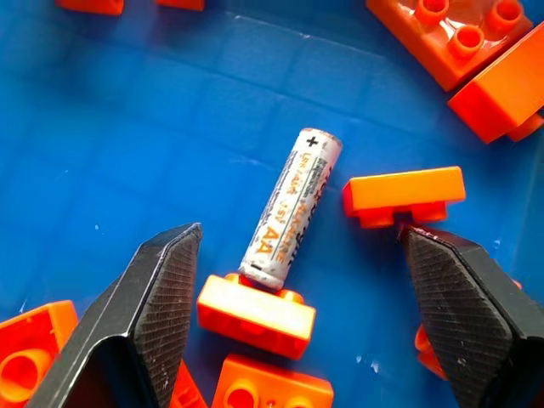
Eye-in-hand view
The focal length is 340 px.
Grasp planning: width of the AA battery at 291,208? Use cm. 1.4
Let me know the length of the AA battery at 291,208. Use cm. 5.1
